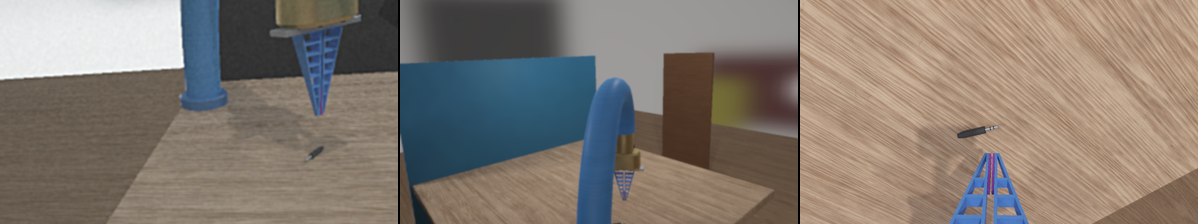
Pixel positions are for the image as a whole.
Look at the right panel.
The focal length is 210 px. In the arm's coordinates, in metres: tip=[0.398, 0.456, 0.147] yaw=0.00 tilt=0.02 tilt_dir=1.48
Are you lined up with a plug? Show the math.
Plug: at (976, 131)
Spot straight below the gripper: (993, 108)
Gap right in the image: about -0.018 m
Gap up in the image: about -0.022 m
Image right, in the arm's axes = (cos(yaw), sin(yaw)) = (cos(0.00), sin(0.00)) = (1.000, 0.000)
Image up, in the arm's axes = (-sin(yaw), cos(yaw)) = (0.000, 1.000)
Move = gap right * image right + gap up * image up = -0.018 * (1.000, 0.000) + (-0.022) * (0.000, 1.000) = (-0.018, -0.022) m
Goal = tip + move = (0.398, 0.456) + (-0.018, -0.022) = (0.380, 0.434) m
Length of the move = sqrt((-0.018)^2 + (-0.022)^2) = 0.028 m
Lined up (within 0.02 m)? 0.028 >= 0.02, so no
